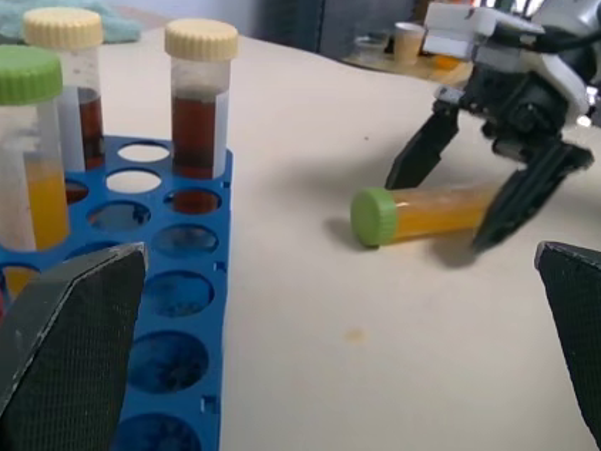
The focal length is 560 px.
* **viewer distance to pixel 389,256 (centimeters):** 32.4
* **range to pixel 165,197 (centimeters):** 27.2
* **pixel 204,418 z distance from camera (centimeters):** 16.5
